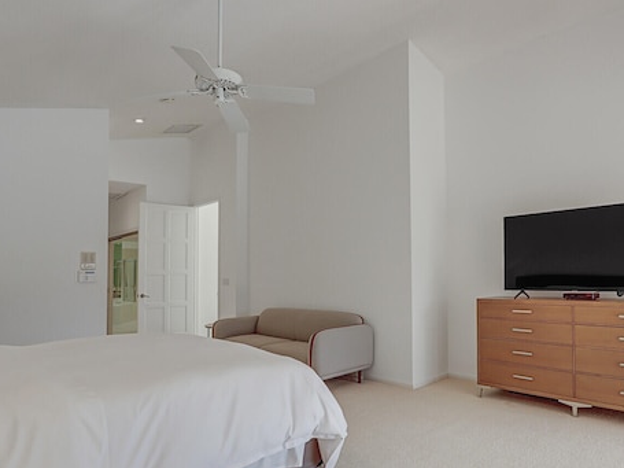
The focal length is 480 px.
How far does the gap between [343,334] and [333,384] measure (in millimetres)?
603

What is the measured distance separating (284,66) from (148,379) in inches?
152

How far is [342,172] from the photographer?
526cm

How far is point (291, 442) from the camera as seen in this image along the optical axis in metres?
2.08

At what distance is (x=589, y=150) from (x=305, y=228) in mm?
2994

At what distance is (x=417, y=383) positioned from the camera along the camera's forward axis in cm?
448

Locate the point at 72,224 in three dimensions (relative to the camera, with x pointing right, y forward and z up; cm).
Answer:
(-251, 514, 10)

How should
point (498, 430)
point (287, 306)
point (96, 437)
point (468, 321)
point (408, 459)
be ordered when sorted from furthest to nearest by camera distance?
point (287, 306) > point (468, 321) > point (498, 430) > point (408, 459) > point (96, 437)

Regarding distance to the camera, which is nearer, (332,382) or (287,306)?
(332,382)

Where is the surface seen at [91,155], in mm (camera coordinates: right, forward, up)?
(-2362, 5276, 833)

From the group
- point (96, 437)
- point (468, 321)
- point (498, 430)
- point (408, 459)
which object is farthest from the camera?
point (468, 321)

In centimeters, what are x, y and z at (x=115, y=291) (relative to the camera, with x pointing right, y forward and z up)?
(-355, 884, -105)

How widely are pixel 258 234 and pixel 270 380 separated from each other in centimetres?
433

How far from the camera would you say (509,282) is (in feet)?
14.0

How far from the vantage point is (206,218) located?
26.3 feet

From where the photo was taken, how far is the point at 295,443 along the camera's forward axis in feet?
6.86

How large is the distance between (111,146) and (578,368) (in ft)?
20.8

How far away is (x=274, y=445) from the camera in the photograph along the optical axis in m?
2.02

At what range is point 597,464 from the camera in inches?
104

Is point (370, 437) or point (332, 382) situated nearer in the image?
point (370, 437)

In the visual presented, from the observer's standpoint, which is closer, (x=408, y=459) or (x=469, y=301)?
(x=408, y=459)

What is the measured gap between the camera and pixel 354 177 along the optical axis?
16.8 ft

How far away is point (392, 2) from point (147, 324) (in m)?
5.41
